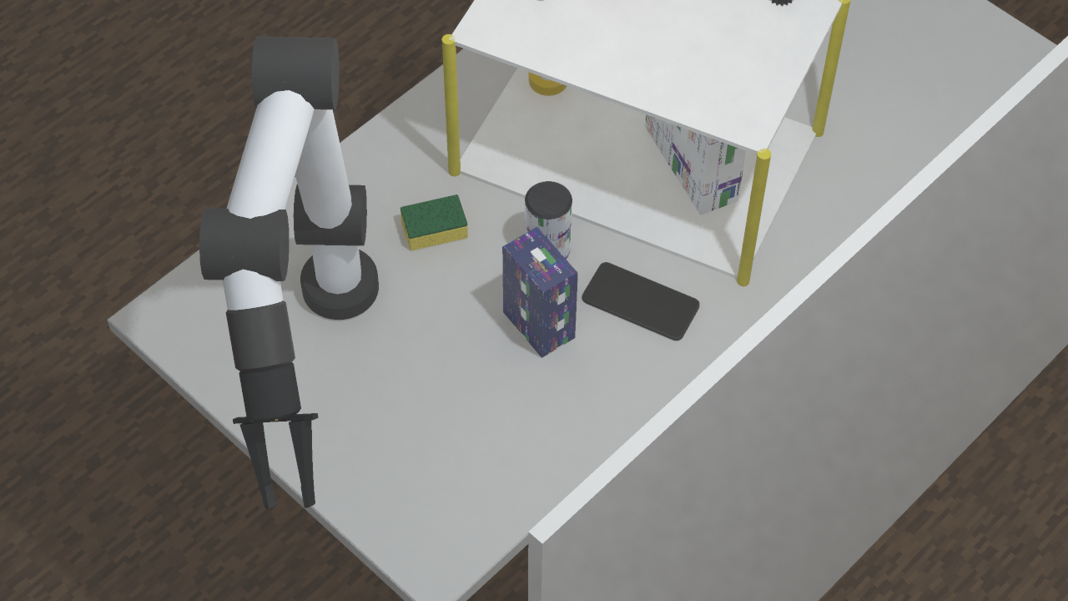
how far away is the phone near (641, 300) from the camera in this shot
approx. 276cm

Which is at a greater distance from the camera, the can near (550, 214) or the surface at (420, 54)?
the surface at (420, 54)

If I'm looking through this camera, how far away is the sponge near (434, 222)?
approx. 280cm

